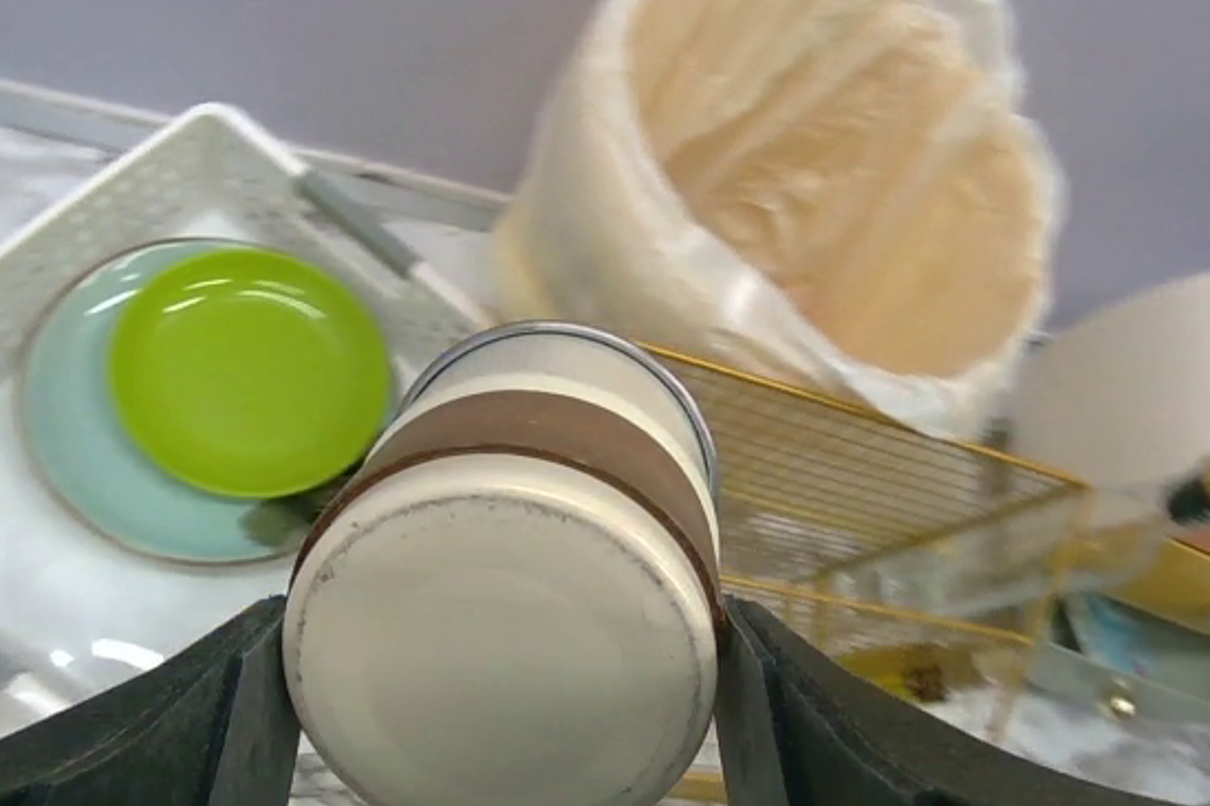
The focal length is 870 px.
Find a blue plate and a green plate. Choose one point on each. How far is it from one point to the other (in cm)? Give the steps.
Blue plate: at (157, 516), depth ~ 46.2 cm
Green plate: at (250, 366), depth ~ 49.8 cm
Difference in the image plane ~ 9.4 cm
Depth difference = 49.8 - 46.2 = 3.6 cm
Straight-line distance = sqrt(difference in the image plane**2 + depth difference**2) = sqrt(9.4**2 + 3.6**2) = 10.1 cm
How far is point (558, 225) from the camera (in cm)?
38.9
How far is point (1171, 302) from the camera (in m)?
0.538
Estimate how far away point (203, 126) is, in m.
0.468
